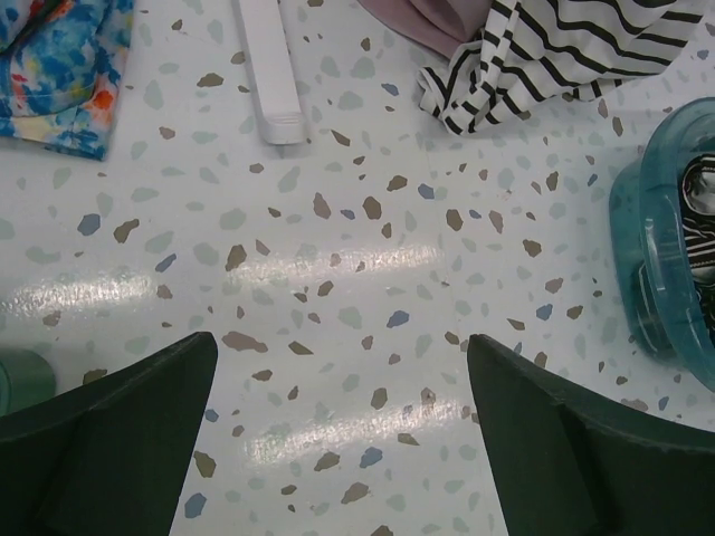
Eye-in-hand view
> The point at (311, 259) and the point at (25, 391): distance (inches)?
7.2 in.
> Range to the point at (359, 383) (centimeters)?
32.1 cm.
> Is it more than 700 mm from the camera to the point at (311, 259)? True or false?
False.
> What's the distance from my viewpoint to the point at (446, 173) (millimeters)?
367 mm.
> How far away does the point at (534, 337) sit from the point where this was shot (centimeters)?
36.9 cm.
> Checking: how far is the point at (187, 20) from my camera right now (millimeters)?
322 mm.
